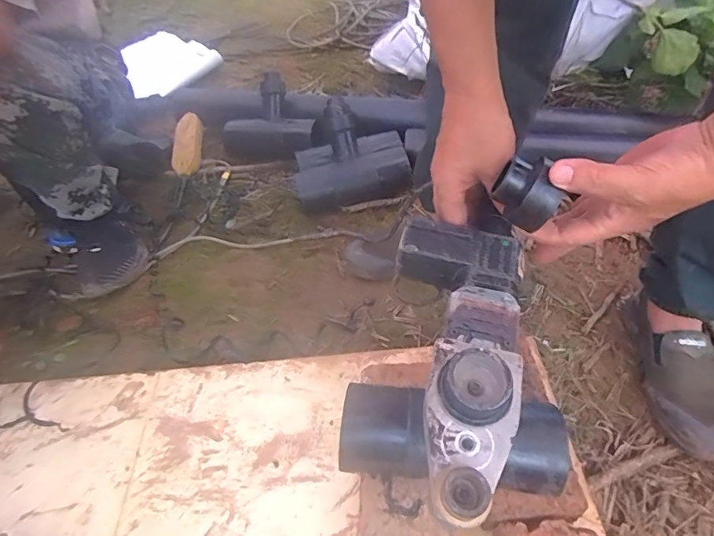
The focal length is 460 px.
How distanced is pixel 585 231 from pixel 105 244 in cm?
80.4

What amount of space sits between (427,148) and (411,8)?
74.2 centimetres

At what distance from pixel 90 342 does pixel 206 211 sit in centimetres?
34.9

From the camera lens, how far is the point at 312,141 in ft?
3.231

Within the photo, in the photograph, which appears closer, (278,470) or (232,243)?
(278,470)

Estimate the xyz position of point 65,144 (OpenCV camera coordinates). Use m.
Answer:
(-0.411, -0.175, 0.660)

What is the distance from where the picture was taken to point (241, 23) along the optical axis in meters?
1.802

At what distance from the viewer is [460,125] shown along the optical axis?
0.405m

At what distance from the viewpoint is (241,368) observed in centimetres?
67.9

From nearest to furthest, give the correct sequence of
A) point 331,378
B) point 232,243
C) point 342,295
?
point 331,378, point 342,295, point 232,243

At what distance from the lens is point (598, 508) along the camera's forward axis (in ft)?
1.800

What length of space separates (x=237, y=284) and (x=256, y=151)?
35.6cm

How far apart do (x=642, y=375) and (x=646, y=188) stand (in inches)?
17.75

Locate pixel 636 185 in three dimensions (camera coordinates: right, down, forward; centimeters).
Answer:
(20.5, -6.1, 33.7)

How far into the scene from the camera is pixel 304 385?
0.658 m

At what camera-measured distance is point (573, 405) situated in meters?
0.639

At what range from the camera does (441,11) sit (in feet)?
1.208

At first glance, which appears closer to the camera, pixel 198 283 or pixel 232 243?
pixel 198 283

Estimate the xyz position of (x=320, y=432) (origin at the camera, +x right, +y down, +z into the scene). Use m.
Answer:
(-0.048, 0.216, 0.609)

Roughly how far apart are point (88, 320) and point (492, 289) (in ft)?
2.270

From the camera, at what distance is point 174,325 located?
0.738m

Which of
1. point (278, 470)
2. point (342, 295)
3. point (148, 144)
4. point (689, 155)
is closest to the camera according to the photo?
point (689, 155)

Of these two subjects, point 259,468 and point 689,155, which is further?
point 259,468
